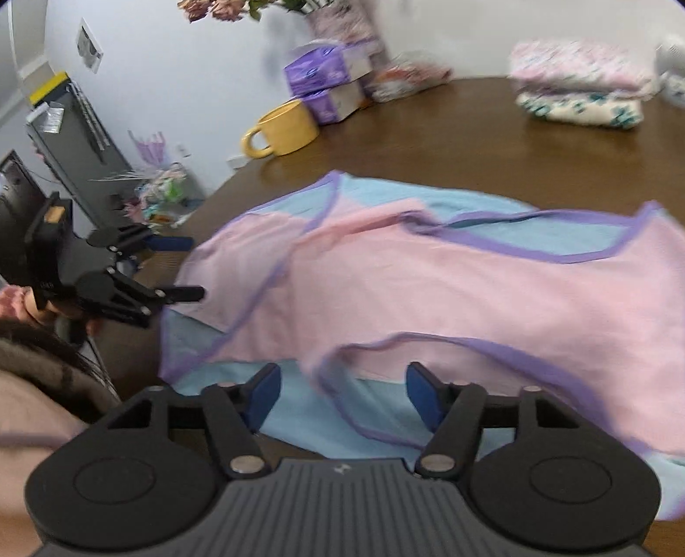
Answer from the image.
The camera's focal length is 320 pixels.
When pixel (386,236) and pixel (283,143) are compared by camera distance, the farther is pixel (283,143).
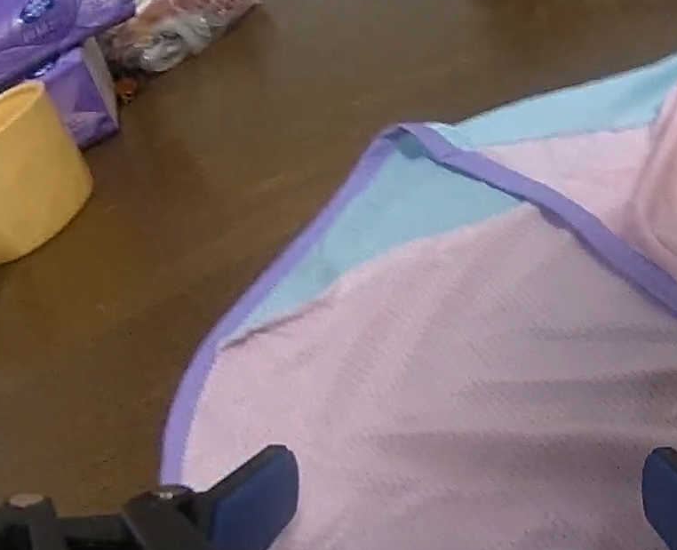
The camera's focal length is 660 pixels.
When pixel (487,40) and pixel (382,400) are compared by camera distance, the farther is pixel (487,40).
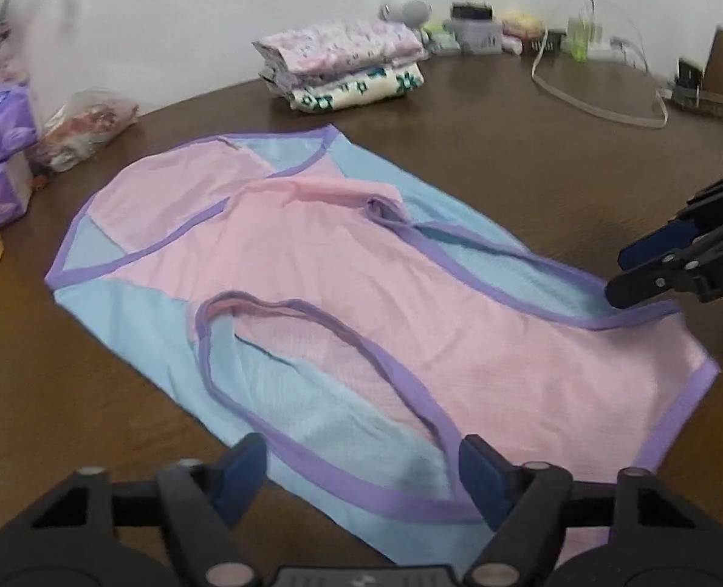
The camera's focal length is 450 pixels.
When pixel (178,50) and pixel (206,410) are compared by camera distance, the farther is pixel (178,50).
